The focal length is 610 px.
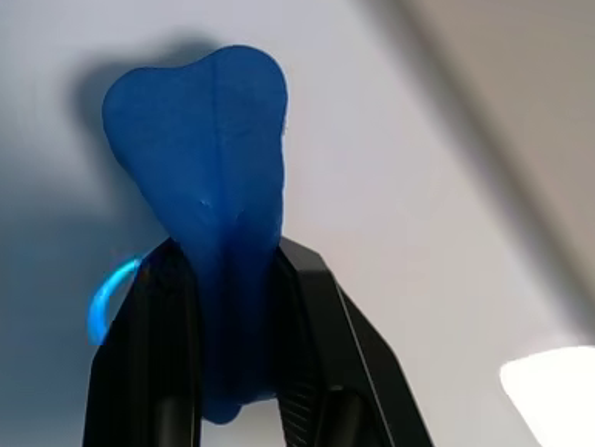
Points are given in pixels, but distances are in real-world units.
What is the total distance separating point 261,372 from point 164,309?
0.036m

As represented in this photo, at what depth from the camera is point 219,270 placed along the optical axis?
12.0 centimetres

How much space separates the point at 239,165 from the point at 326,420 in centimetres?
5.6

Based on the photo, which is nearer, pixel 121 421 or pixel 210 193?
pixel 121 421

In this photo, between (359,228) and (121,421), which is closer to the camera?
(121,421)

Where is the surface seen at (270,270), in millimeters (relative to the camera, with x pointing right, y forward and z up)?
(-6, 125, -10)

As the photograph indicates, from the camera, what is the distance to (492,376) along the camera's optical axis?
18.0cm

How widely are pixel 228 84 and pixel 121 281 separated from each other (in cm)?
6.0

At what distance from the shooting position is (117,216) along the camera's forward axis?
151 mm

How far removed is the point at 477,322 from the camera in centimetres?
17.8

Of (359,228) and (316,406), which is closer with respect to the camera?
(316,406)

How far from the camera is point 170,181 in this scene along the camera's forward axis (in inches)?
4.74

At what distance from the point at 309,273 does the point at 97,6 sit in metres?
0.090

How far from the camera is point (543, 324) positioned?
185mm

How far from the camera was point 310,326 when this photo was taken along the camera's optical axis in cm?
10.0

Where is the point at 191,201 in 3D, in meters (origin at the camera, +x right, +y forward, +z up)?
(-0.021, 0.120, 0.004)

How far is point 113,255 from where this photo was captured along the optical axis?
0.497ft

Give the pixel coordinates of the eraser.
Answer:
(201, 153)
